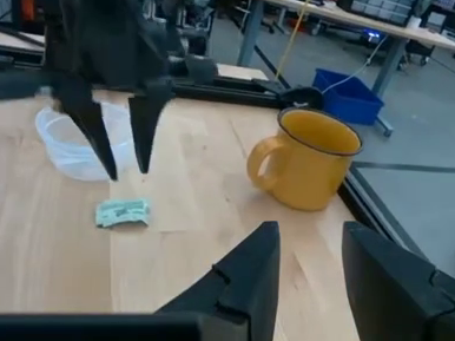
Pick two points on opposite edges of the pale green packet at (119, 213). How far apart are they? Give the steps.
Actual size: about 5.1 cm
Edges: (95, 214), (148, 212)
Size in the image = sqrt((148 - 95)^2 + (214 - 212)^2) = 53 px
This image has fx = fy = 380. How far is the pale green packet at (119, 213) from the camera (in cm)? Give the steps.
Depth = focal length * actual size / size in the image = 380 * 5.1 / 53 = 36.6 cm
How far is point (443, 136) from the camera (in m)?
3.372
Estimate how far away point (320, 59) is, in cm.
386.4
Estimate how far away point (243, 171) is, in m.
0.519
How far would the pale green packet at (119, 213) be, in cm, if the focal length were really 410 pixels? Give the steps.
Depth = focal length * actual size / size in the image = 410 * 5.1 / 53 = 39.5 cm
